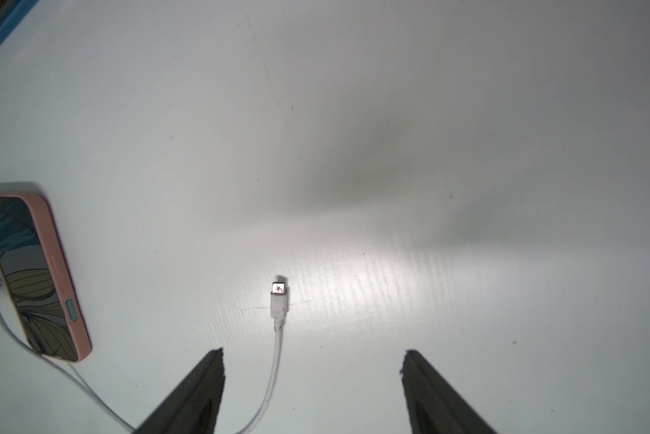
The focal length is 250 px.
the phone at pixel (x=16, y=216) horizontal side vs hand: Left.
remaining stroke from the jaw tips to the phone at pixel (x=16, y=216): 11.9 cm.
